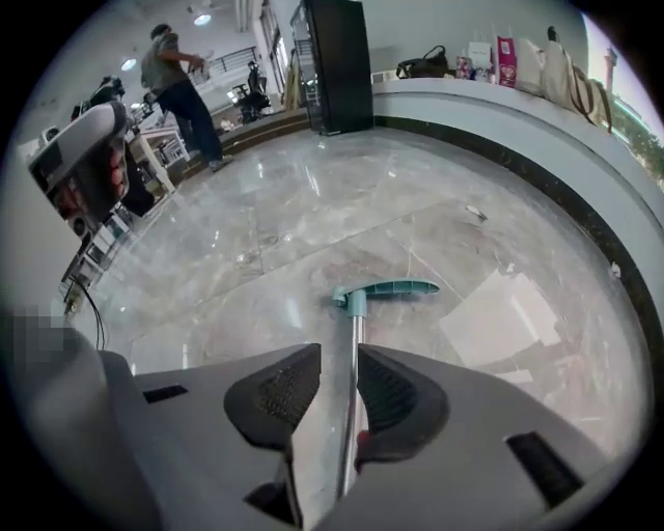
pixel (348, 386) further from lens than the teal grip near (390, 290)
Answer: No
